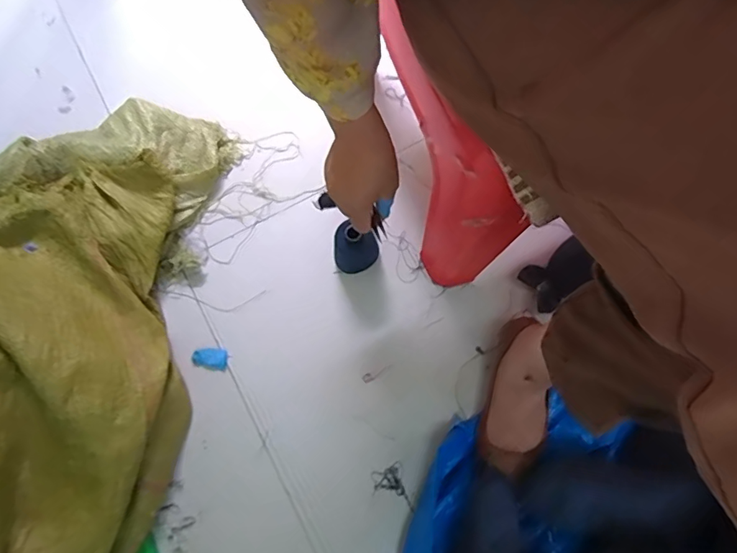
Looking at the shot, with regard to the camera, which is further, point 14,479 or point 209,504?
point 209,504

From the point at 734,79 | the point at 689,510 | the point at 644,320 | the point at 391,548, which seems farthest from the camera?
the point at 391,548

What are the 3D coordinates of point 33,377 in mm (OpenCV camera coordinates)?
(-393, 118, 566)

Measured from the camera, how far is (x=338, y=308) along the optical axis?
29.13 inches

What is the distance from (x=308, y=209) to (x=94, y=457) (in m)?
0.437

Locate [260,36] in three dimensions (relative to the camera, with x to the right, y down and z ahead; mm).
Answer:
(-202, -448, 901)

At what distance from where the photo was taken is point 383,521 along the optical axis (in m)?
0.669

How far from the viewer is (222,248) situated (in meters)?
0.750

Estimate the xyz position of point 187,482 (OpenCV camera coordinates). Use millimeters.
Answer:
(-254, 289, 678)

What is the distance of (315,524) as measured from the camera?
67.7 centimetres

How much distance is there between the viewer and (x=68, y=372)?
0.592 meters

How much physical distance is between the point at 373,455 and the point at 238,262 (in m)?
0.351

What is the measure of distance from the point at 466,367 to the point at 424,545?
0.241m

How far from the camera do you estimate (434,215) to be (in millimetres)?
626

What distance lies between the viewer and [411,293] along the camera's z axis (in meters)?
0.739

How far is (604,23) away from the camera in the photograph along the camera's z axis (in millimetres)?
210

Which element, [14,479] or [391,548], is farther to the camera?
[391,548]

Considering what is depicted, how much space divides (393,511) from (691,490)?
0.368 metres

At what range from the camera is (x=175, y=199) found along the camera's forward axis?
2.429 feet

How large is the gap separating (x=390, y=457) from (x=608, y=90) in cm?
59.2

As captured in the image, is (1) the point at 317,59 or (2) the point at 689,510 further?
(2) the point at 689,510

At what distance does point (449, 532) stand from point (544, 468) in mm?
154

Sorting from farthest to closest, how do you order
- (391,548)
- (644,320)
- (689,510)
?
(391,548) > (689,510) > (644,320)
